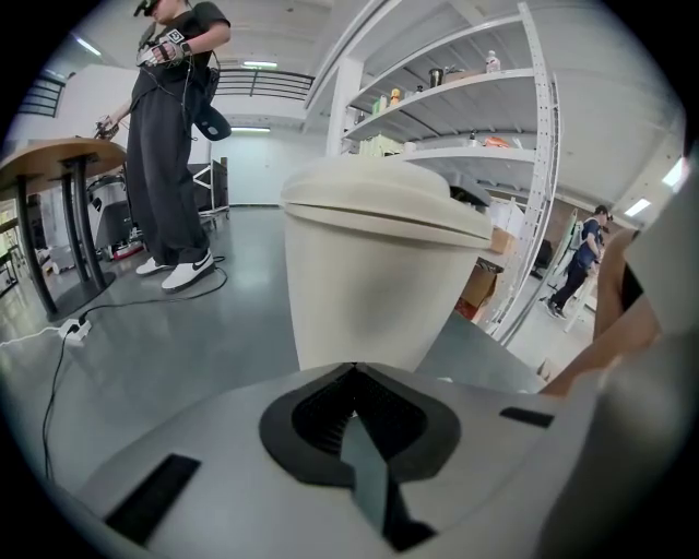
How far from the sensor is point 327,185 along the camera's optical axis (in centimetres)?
8.4

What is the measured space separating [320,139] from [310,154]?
53.3 cm

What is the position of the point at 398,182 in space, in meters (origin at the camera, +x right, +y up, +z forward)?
(0.023, 0.050, 0.074)

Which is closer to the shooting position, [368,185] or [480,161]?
[368,185]

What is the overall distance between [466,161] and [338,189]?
3.154 feet

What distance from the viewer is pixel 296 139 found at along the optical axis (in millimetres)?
3491

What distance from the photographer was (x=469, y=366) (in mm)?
414

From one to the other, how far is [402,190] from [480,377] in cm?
57.5

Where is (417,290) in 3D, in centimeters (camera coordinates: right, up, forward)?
(4.6, -0.7, 11.1)

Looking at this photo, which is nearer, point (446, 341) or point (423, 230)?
point (423, 230)

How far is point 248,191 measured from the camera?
3.679 metres

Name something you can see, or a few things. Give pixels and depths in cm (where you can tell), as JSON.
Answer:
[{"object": "trash bin", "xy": [376, 273], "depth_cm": 10.1}, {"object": "standing person", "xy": [168, 143]}]

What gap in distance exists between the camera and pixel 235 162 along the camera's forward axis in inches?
124.57

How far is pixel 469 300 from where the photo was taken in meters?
0.825

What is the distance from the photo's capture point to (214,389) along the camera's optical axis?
0.844ft

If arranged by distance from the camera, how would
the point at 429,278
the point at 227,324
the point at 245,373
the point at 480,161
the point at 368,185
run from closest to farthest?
the point at 368,185 → the point at 429,278 → the point at 245,373 → the point at 227,324 → the point at 480,161

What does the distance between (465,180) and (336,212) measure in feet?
0.288

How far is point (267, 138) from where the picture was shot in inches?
125.72
